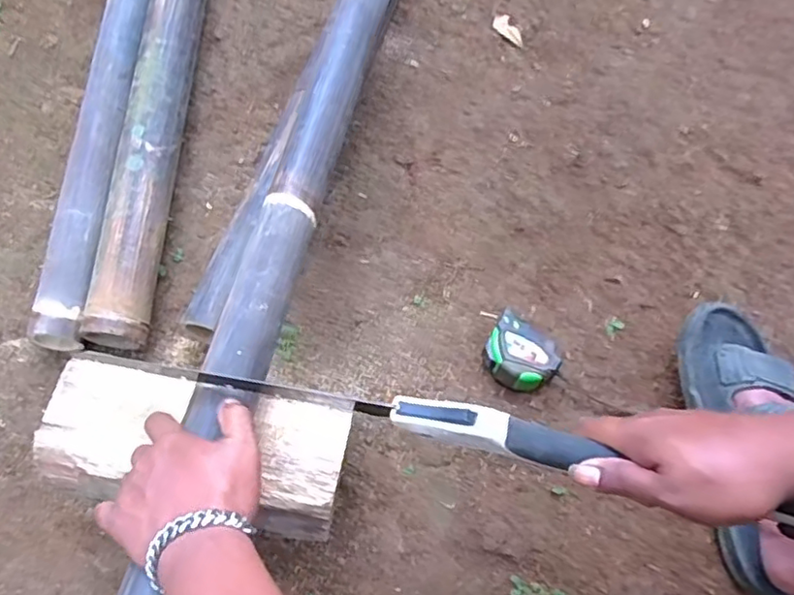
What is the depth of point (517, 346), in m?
0.659
